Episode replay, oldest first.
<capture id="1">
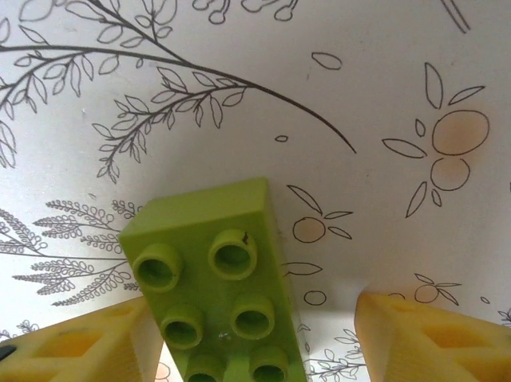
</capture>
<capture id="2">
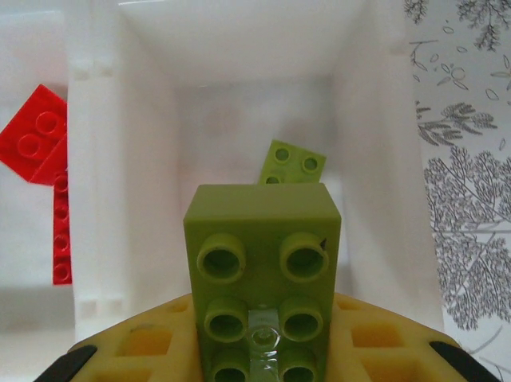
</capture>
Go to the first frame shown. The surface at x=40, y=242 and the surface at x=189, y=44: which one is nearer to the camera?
the surface at x=189, y=44
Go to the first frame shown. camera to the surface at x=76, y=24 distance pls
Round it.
0.07 metres
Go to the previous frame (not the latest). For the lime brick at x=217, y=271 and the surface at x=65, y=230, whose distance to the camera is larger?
the surface at x=65, y=230
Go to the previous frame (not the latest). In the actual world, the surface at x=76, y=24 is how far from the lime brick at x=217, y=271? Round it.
0.06 metres
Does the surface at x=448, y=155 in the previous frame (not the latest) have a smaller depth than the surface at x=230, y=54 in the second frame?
yes
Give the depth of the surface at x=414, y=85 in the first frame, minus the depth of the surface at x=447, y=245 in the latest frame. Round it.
-0.12 metres
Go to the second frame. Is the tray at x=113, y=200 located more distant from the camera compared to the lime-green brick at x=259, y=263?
yes
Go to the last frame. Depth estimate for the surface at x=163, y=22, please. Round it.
0.13 metres
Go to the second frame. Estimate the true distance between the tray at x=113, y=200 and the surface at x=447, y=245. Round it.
0.19 metres
